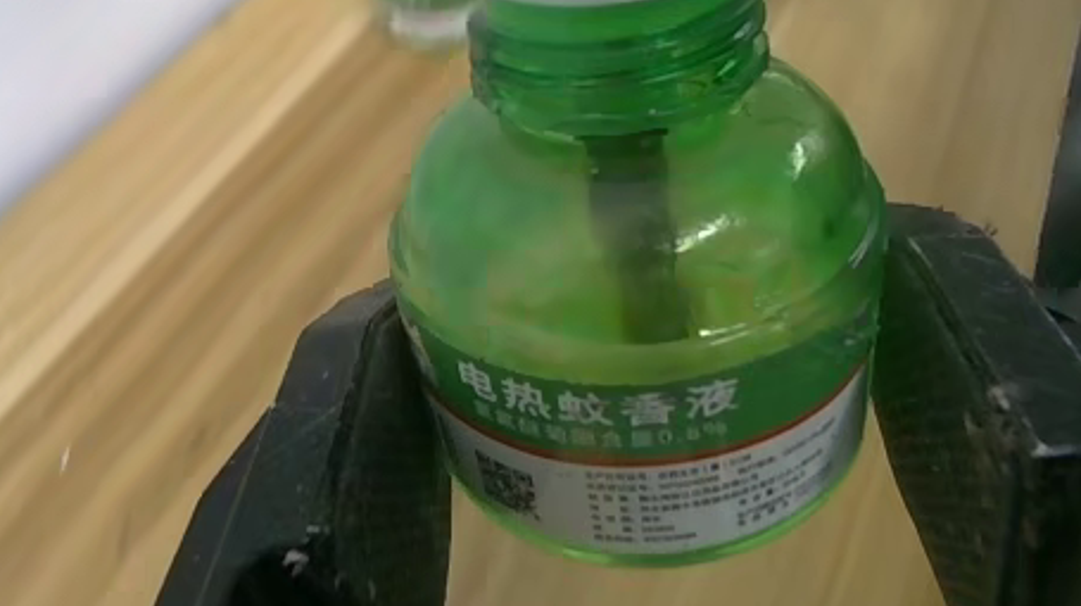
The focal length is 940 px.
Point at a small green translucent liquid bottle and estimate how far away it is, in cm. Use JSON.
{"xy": [628, 115], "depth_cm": 7.1}
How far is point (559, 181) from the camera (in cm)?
7.4
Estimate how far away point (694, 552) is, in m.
0.081
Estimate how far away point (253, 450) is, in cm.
7.1
